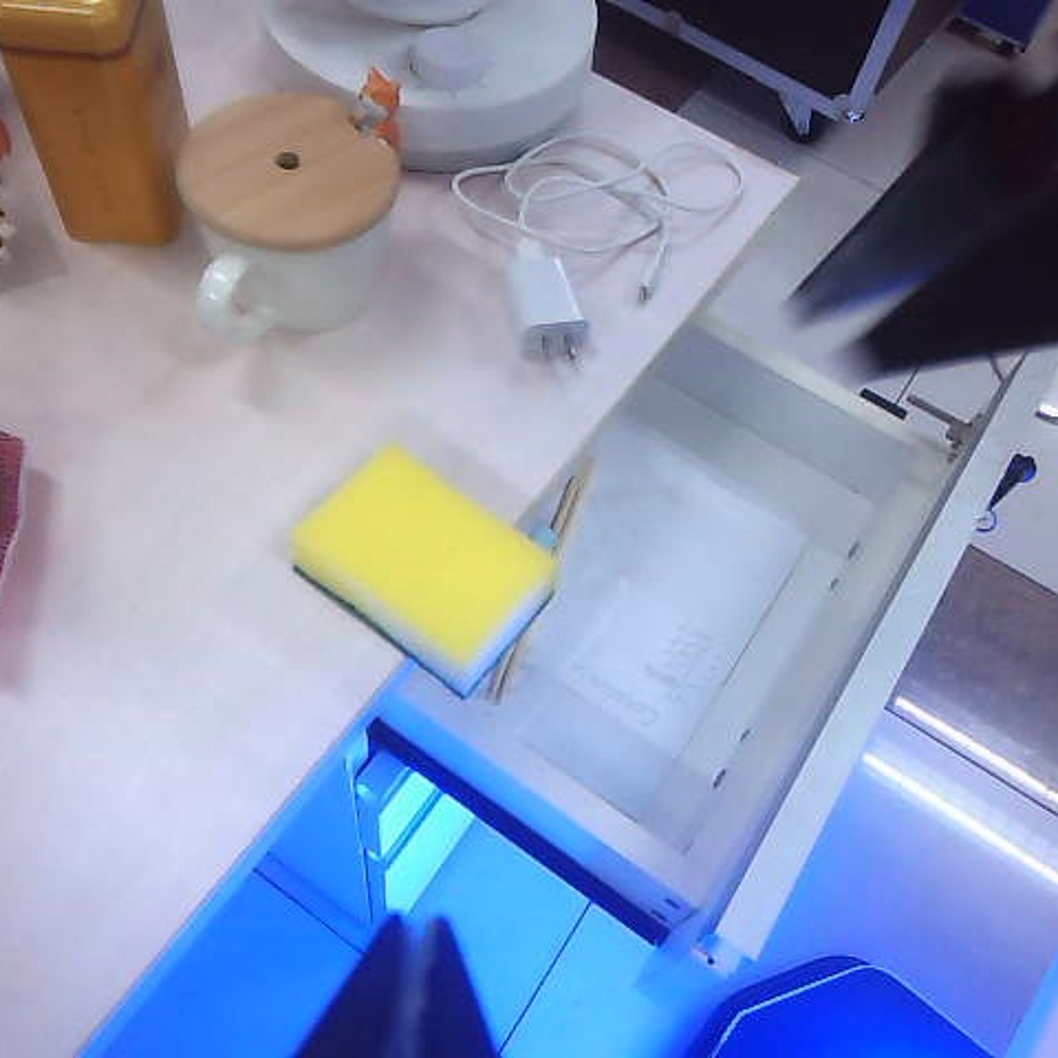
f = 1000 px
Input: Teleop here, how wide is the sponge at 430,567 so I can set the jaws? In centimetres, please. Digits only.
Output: 7.2
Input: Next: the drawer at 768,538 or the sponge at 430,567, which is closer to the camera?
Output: sponge
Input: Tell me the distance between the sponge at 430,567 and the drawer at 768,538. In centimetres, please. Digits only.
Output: 33.8
